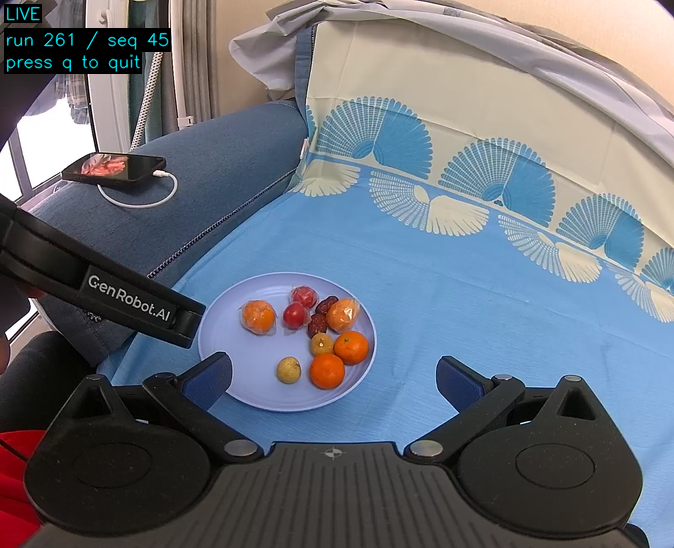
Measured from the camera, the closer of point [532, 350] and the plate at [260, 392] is the plate at [260, 392].
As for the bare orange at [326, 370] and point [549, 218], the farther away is point [549, 218].
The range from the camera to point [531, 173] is 547 mm.
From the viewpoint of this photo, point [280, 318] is 373 mm away.
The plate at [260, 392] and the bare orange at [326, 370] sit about 70 mm from each other.
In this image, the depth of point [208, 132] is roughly 468 mm.
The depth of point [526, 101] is 481 mm.
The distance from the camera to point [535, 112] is 484 mm.
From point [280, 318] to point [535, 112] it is 632 mm.
